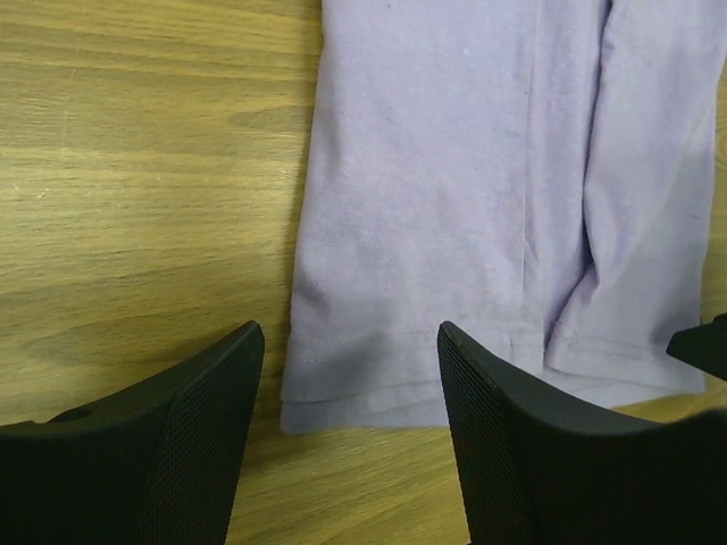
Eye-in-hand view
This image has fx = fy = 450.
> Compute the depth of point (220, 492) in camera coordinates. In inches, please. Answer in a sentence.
The distance from the camera to point (220, 492) is 4.3 in.
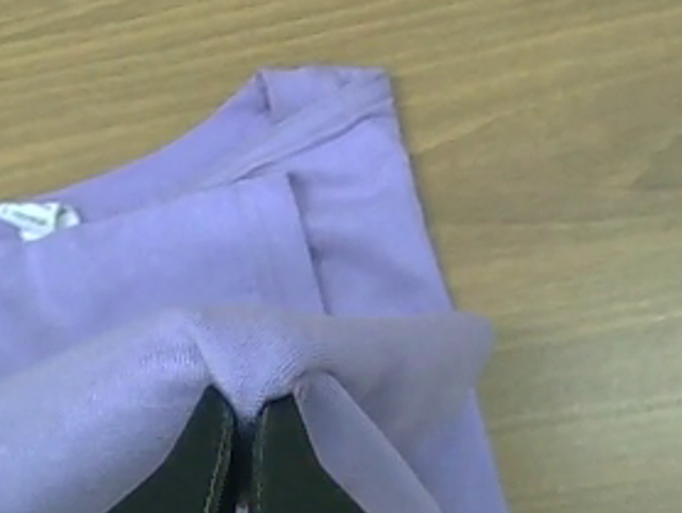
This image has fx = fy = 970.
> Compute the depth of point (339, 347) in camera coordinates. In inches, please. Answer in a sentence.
The distance from the camera to point (339, 347) is 6.2 in.
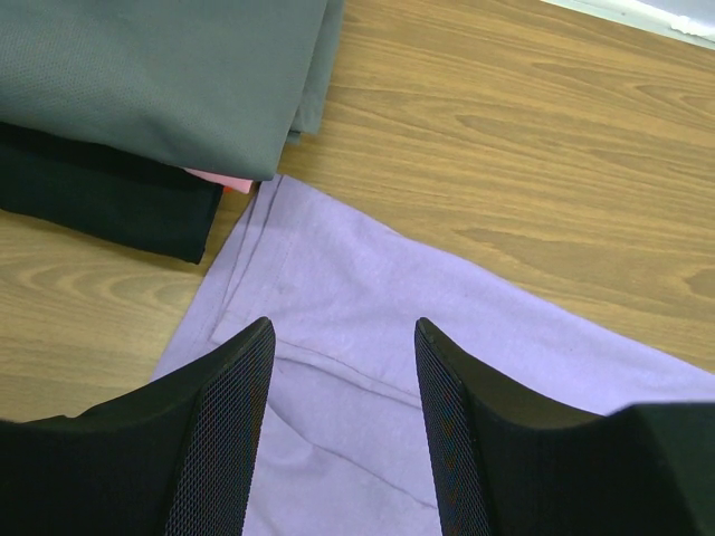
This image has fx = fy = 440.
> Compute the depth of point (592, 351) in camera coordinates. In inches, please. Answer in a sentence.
The distance from the camera to point (592, 351) is 12.1 in.
